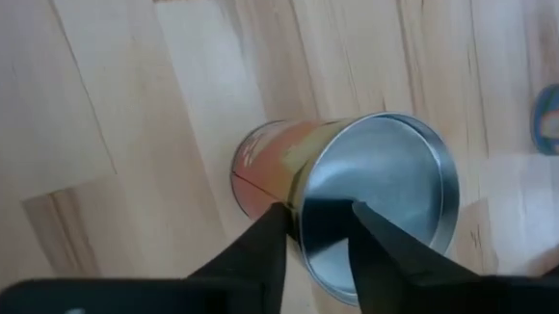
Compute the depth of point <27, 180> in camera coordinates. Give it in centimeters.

Close to 15.0 cm.

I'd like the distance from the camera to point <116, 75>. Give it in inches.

I'd say 6.3 in.

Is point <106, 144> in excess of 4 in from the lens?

Yes.

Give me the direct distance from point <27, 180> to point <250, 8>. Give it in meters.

I get 0.144 m.

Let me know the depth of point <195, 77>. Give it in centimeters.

It's 17.2 cm away.

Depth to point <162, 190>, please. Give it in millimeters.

170 mm.

